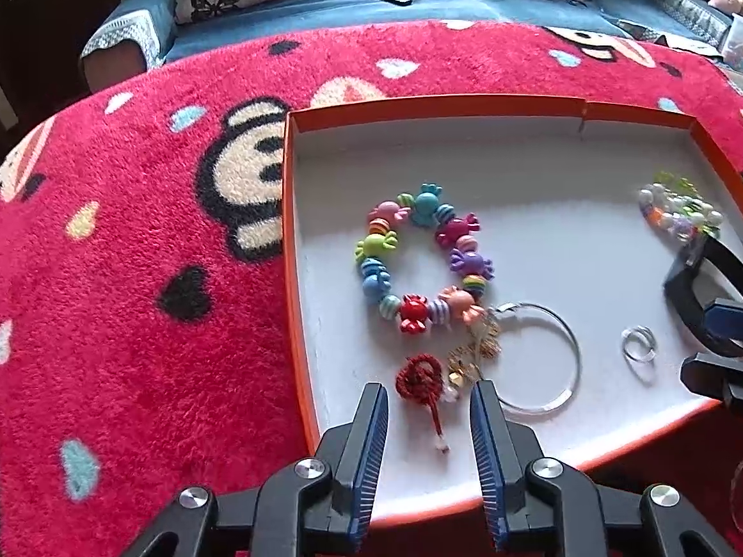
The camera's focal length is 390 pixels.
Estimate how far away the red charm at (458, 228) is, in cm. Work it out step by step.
Actual size ≈ 2.1 cm
Opposite edges: (438, 242), (476, 217)
Apparent size = √((476 − 438)² + (242 − 217)²) = 45 px
Distance from the camera = focal length × actual size ÷ apparent size = 390 × 2.1 ÷ 45 = 18.2 cm
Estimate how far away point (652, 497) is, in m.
0.064
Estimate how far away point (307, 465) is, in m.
0.079
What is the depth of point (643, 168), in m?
0.235
